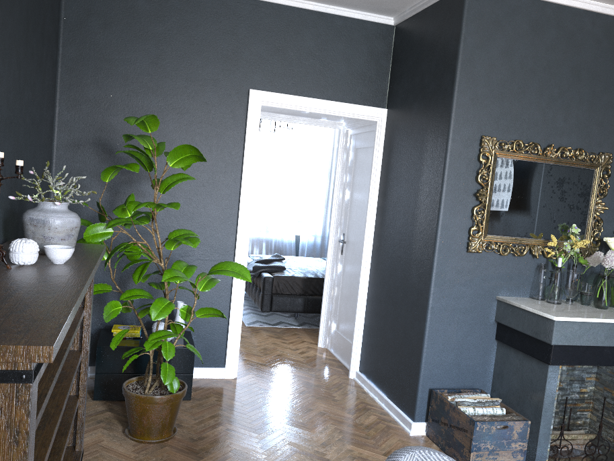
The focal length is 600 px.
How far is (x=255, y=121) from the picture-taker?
15.1 ft

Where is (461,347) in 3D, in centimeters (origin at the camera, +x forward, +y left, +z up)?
(402, -105, -80)

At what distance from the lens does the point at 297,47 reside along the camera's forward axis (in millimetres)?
4683

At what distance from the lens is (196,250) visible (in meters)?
4.63

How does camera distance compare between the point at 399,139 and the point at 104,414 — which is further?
the point at 399,139

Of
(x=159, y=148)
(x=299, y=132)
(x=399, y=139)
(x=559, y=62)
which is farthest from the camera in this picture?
(x=299, y=132)

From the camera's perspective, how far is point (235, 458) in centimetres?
339

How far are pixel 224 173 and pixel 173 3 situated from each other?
1285mm

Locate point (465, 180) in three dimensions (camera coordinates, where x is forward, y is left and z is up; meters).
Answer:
(3.91, -1.04, 0.33)

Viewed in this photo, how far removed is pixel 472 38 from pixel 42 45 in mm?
2656

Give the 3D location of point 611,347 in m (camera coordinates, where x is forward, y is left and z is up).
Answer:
(3.63, -1.88, -0.72)

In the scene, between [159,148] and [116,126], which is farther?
[116,126]

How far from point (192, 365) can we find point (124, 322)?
2.40ft

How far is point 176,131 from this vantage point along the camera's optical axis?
451 cm

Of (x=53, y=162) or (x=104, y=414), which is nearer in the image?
(x=104, y=414)

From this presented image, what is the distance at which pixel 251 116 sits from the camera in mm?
4606

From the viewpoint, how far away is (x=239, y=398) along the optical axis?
171 inches

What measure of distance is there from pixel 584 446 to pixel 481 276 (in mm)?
1323

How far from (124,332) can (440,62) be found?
2.69 meters

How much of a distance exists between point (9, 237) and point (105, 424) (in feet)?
4.40

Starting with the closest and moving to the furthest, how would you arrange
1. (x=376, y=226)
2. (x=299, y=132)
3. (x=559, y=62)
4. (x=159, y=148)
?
(x=159, y=148) < (x=559, y=62) < (x=376, y=226) < (x=299, y=132)

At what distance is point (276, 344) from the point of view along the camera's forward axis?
590 centimetres

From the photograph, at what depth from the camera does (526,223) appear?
404cm
